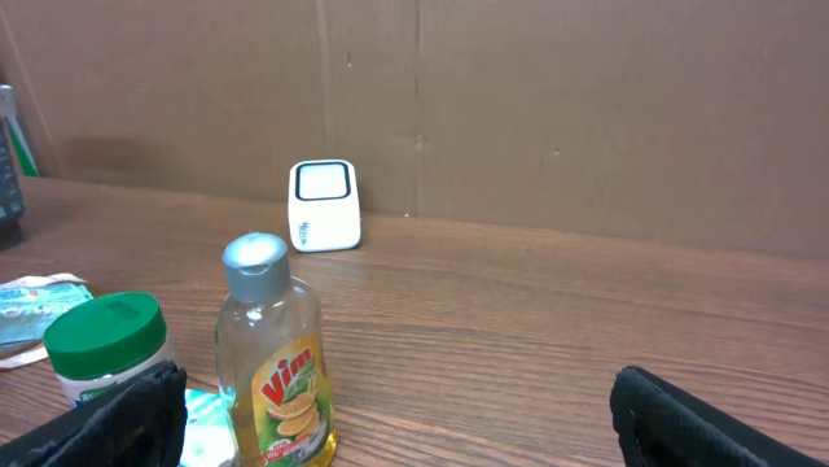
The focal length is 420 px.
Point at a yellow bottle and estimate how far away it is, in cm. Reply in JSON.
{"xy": [275, 388], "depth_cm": 22.8}
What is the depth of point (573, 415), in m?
0.317
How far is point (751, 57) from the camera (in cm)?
46.3
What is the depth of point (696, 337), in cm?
39.6
